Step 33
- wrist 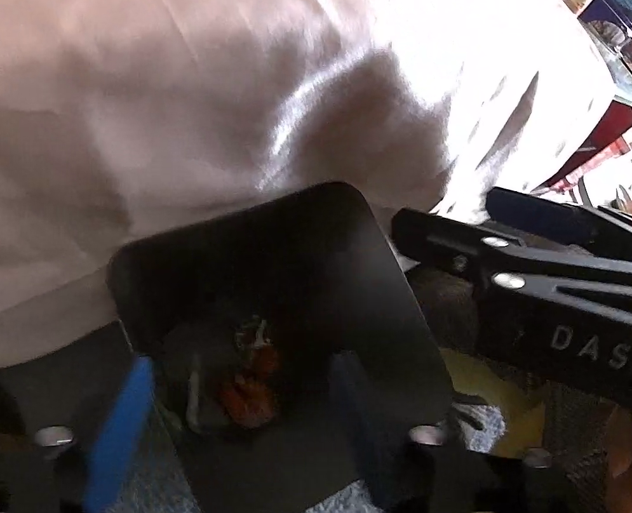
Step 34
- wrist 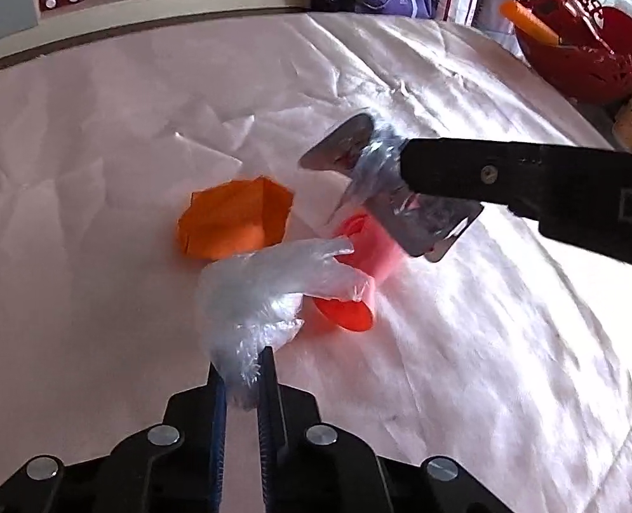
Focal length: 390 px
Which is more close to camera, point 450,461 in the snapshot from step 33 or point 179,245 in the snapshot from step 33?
point 450,461 in the snapshot from step 33

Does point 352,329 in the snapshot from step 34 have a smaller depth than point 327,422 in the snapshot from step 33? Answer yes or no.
yes

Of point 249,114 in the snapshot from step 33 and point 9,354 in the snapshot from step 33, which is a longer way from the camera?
point 9,354 in the snapshot from step 33

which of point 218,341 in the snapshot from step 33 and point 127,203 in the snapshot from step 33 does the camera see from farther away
point 218,341 in the snapshot from step 33

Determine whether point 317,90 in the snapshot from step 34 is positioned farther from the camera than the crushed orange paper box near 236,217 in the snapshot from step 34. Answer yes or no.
yes

